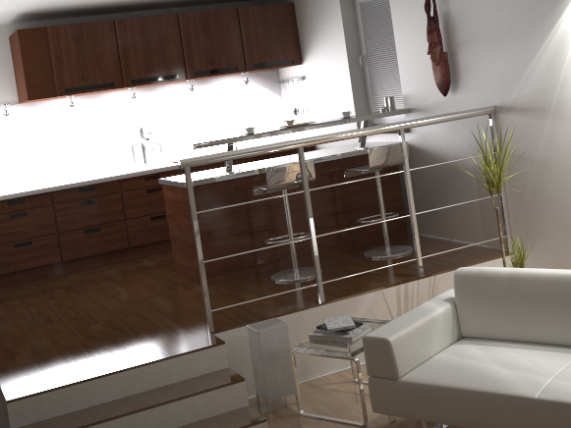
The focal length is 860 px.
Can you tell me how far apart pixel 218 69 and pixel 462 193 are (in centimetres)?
289

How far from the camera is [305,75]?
8618 mm

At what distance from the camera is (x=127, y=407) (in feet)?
15.2

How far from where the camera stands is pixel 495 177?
17.3 feet

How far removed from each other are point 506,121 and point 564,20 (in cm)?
92

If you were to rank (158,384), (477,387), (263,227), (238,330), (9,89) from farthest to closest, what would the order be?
(9,89) > (263,227) > (238,330) > (158,384) > (477,387)

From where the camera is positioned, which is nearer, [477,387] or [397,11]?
[477,387]

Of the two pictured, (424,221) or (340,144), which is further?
(340,144)

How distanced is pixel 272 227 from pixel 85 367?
2.23 m

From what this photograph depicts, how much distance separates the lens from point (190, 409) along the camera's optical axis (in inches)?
185

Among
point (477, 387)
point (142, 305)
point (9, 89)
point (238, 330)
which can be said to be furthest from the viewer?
point (9, 89)

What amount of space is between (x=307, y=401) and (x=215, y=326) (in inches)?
28.1

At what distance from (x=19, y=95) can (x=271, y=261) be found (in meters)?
3.08

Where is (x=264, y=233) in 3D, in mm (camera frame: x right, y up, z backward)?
(-160, -142, -6739)

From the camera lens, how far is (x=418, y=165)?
7050mm

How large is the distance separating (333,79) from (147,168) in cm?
197

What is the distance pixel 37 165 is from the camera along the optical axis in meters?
8.24

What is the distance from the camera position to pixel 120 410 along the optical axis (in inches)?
181

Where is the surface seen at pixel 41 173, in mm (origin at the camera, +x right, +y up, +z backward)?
(-2332, 396, -8262)

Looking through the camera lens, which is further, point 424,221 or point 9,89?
point 9,89

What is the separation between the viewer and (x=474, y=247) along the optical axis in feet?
21.2

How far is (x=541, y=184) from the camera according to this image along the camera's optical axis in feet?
18.8

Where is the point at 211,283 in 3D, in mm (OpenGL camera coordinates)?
(-555, -513, -6590)
